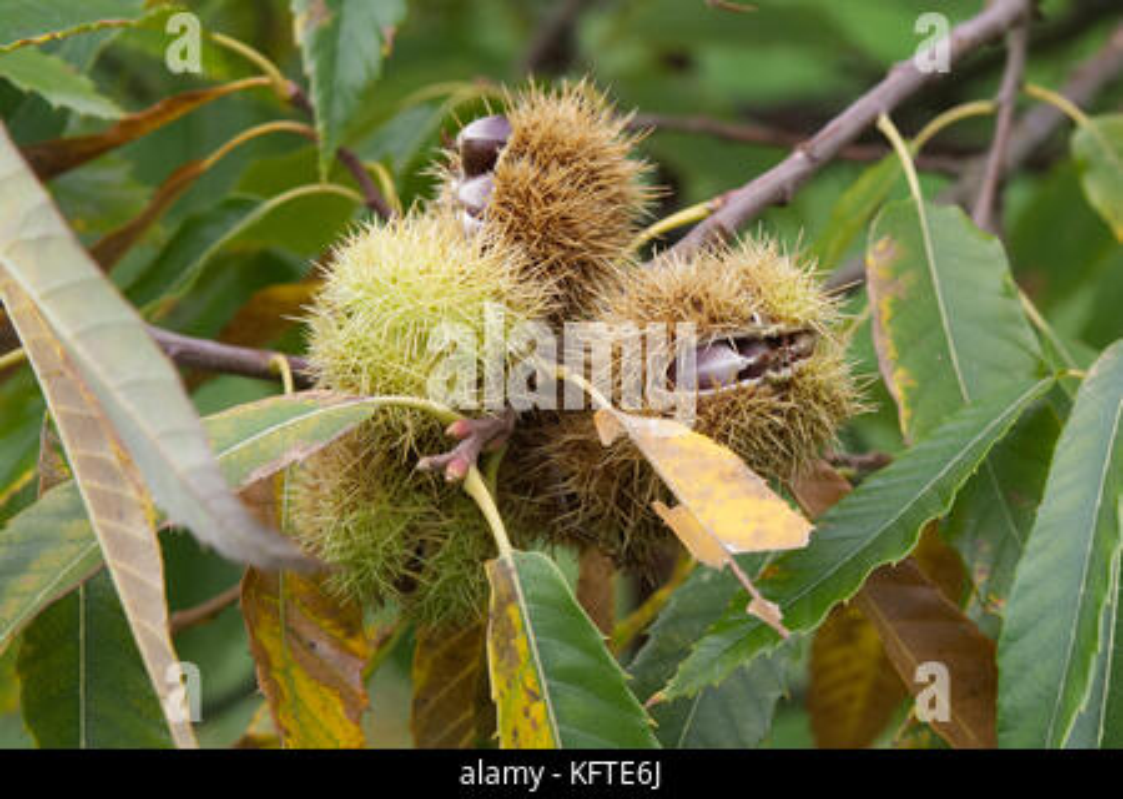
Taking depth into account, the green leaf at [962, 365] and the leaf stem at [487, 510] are 0.149 m apart.
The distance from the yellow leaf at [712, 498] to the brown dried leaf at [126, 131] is 0.267 m.
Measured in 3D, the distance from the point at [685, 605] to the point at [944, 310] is 0.107 m.
